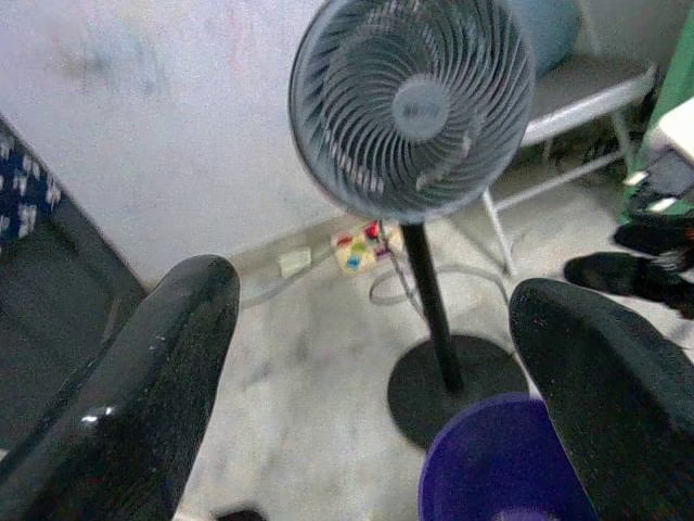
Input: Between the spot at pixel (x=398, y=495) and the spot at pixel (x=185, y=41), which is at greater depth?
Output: the spot at pixel (x=185, y=41)
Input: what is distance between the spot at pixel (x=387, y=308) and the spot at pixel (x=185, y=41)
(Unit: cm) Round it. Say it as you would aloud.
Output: eighty centimetres
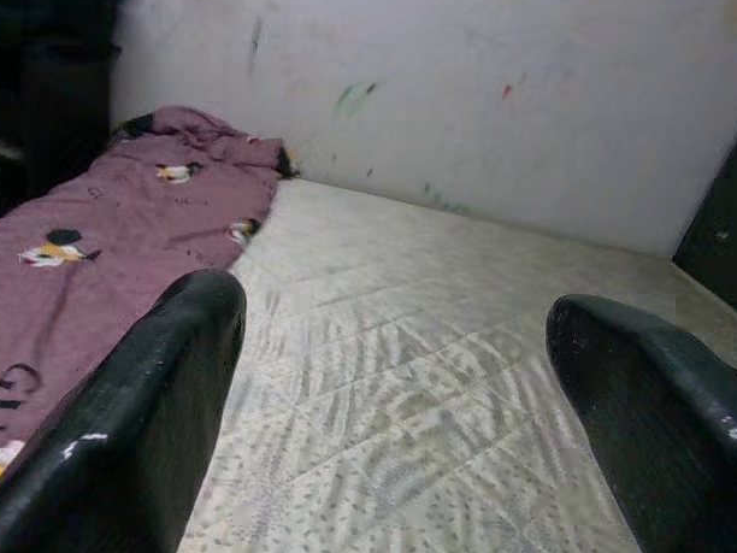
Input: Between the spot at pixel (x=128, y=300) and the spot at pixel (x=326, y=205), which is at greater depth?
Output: the spot at pixel (x=326, y=205)
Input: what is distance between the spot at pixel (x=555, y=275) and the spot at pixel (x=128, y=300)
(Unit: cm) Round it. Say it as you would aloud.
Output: ninety-eight centimetres
